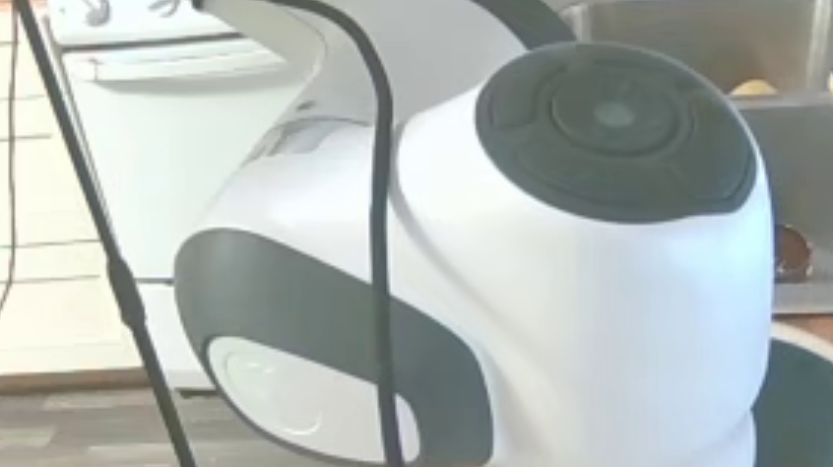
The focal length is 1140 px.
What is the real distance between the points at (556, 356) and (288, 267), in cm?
7.7
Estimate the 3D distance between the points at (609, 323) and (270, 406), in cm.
11.5
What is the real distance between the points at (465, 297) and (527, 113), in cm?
5.0
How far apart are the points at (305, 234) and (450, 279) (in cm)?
4.4
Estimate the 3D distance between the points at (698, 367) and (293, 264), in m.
0.11
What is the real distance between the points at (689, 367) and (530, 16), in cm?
15.6
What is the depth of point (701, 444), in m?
0.32
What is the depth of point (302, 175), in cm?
31.9
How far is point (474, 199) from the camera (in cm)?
28.0
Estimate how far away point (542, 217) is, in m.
0.27
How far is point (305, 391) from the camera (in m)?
0.33
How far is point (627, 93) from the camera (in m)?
0.29
